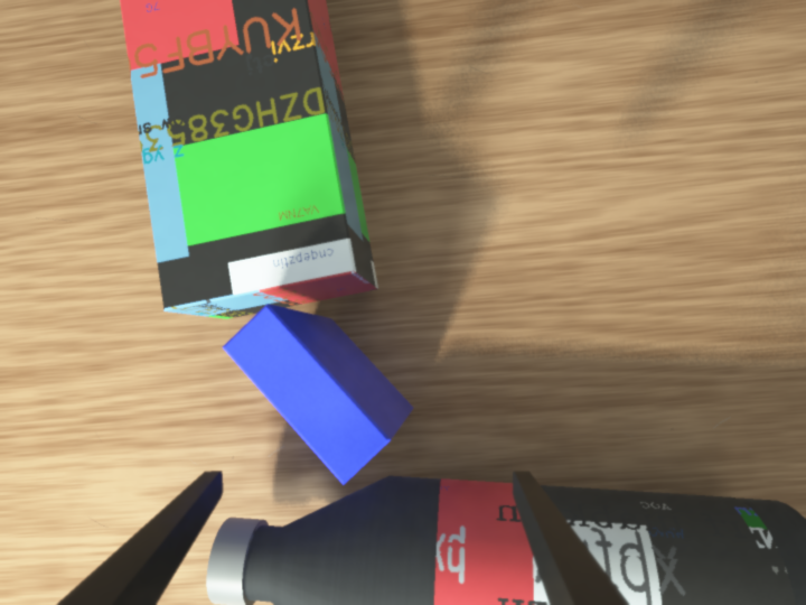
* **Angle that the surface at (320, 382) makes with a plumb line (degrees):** 90°
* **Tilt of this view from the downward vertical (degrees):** 7°
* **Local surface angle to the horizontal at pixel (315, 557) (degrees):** 39°
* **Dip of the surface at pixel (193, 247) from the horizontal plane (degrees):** 0°
